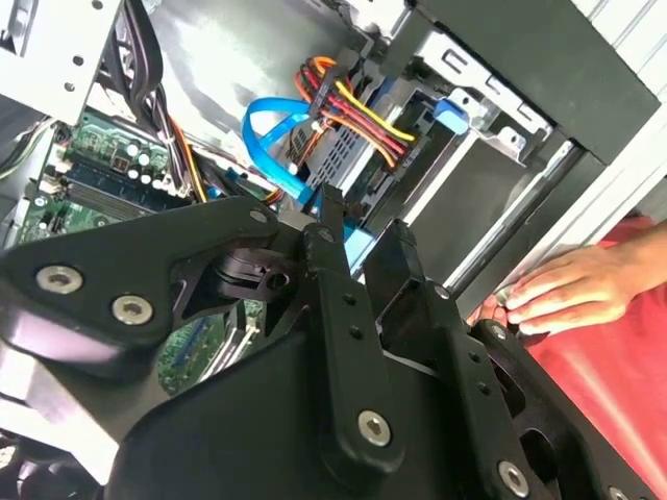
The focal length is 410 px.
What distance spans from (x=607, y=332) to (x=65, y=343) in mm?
722

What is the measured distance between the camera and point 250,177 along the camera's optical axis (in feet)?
0.946

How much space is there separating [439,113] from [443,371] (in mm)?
130

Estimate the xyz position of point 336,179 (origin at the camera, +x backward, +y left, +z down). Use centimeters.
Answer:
(-22.3, -0.2, -3.6)

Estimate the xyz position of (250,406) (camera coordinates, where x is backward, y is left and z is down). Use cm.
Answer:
(-6.7, 1.3, 2.6)

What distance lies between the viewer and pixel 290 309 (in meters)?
0.105

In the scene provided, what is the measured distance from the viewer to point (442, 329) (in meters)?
0.104

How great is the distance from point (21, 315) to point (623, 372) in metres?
0.743

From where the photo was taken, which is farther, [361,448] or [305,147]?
[305,147]

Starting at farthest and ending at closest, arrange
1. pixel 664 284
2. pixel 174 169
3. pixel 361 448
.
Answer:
pixel 664 284 → pixel 174 169 → pixel 361 448

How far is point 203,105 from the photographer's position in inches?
12.39

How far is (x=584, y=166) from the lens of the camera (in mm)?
204

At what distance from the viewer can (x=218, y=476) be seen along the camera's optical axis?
0.056 metres

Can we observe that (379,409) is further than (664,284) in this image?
No

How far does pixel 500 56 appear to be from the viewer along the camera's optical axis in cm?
16.5

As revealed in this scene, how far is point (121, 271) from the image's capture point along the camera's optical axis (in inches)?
2.91

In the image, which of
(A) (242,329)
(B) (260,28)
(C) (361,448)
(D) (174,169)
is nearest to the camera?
(C) (361,448)

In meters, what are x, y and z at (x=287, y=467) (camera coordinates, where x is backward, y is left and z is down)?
(-0.061, 0.007, 0.033)

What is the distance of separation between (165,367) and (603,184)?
50.9cm

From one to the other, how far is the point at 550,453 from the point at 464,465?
37 millimetres

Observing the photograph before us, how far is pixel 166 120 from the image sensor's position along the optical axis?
0.242 m

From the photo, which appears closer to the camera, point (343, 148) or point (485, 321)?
point (485, 321)

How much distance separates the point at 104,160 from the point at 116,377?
0.283 metres
